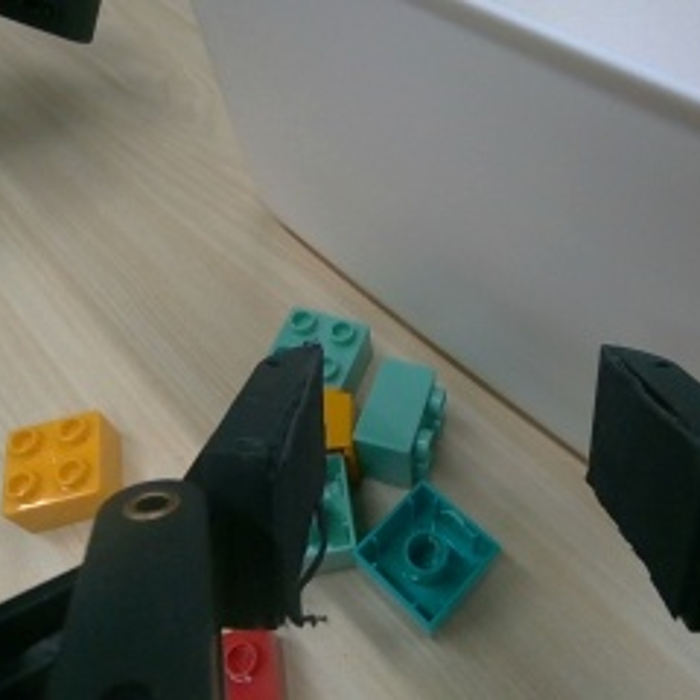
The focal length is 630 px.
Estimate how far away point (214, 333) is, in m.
0.26
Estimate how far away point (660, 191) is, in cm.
11.7
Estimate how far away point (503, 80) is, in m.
0.12
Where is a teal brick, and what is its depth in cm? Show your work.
Pixel: (398, 427)
Endpoints: (384, 479), (416, 367)
Span in the image = √((416 − 384)² + (479 − 367)²) = 116 px
Actual span ≈ 3.9 cm
Depth = focal length × actual span ÷ span in the image = 630 × 3.9 ÷ 116 = 21.2 cm
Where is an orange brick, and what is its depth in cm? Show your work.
Pixel: (62, 453)
Endpoints: (49, 424), (71, 521)
Span in the image = √((71 − 49)² + (521 − 424)²) = 99 px
Actual span ≈ 3.4 cm
Depth = focal length × actual span ÷ span in the image = 630 × 3.4 ÷ 99 = 21.6 cm
